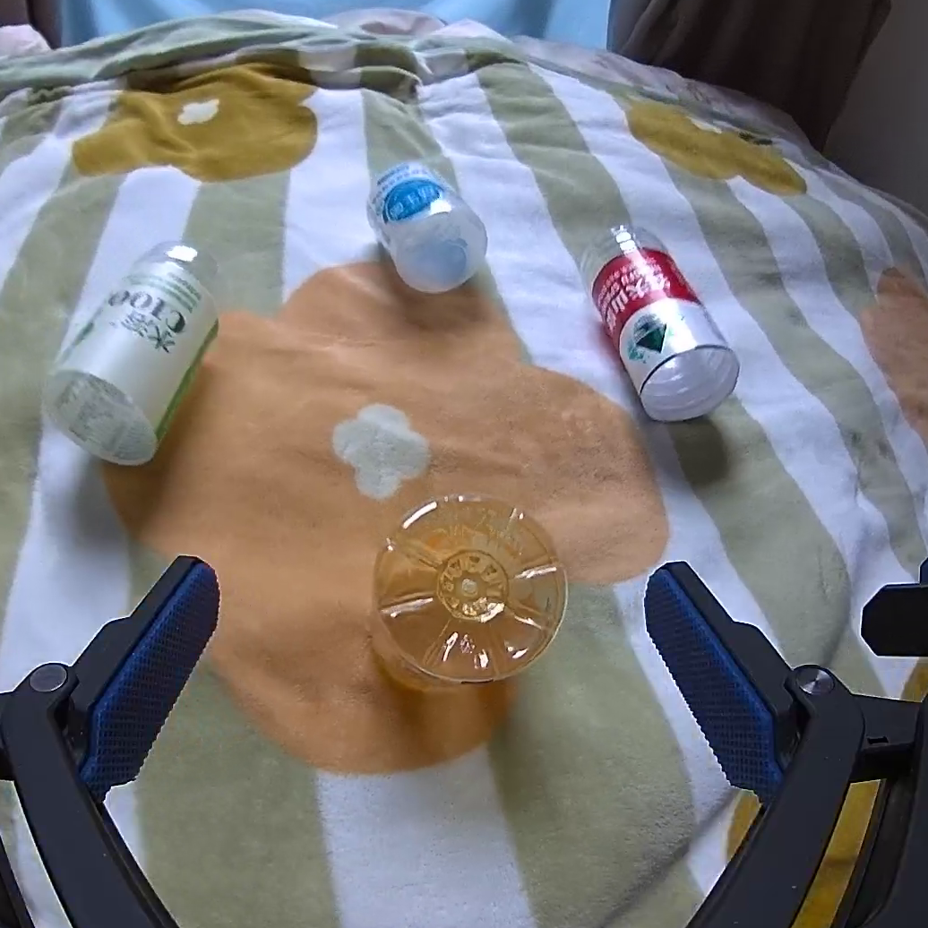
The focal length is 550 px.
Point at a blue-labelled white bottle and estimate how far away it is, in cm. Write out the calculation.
Pixel: (435, 238)
Edges: (387, 249), (465, 202)
Span in pixels = sqrt((465 - 387)**2 + (249 - 202)**2) = 91 px
Real span ~ 5.5 cm
Depth = focal length * real span / span in pixels = 550 * 5.5 / 91 = 33.2 cm
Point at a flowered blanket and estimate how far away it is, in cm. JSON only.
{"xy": [501, 857], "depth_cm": 15.3}
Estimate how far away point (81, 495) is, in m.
0.226
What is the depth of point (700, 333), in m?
0.264
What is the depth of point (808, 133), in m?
0.922
